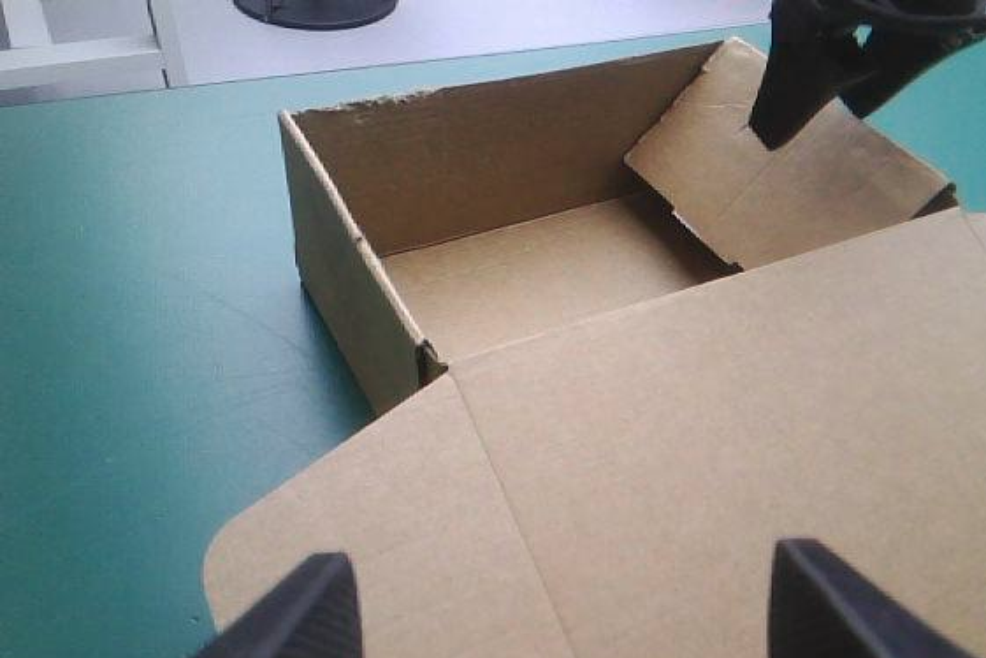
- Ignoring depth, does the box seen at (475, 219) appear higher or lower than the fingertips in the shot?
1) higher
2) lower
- 1) higher
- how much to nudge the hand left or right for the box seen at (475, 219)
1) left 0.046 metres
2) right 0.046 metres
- 1) left 0.046 metres
